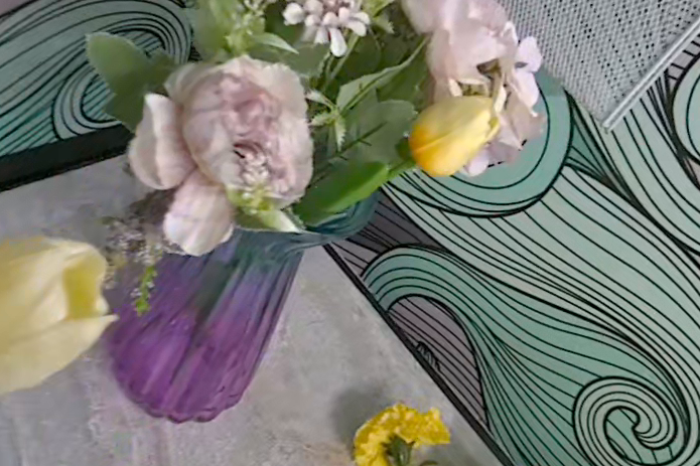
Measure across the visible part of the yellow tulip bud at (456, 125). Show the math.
Actual size ≈ 4.4 cm
Edges: (418, 165), (485, 97)
Apparent size = sqrt((485 - 418)^2 + (165 - 97)^2) = 95 px
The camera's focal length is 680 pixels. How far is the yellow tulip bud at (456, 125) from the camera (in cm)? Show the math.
Distance = focal length * actual size / apparent size = 680 * 4.4 / 95 = 31.5 cm
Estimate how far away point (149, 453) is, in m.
0.47
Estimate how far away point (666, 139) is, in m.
0.52
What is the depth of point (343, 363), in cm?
59.7
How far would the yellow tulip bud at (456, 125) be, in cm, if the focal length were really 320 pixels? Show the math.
Distance = focal length * actual size / apparent size = 320 * 4.4 / 95 = 14.8 cm
